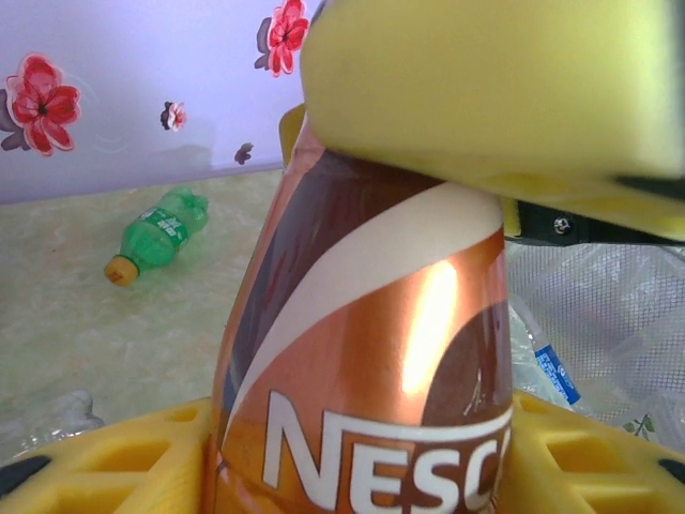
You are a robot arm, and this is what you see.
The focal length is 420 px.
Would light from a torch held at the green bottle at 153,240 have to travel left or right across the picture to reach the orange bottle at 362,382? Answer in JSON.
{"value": "right"}
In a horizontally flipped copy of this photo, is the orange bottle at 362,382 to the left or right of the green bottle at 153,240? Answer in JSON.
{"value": "left"}
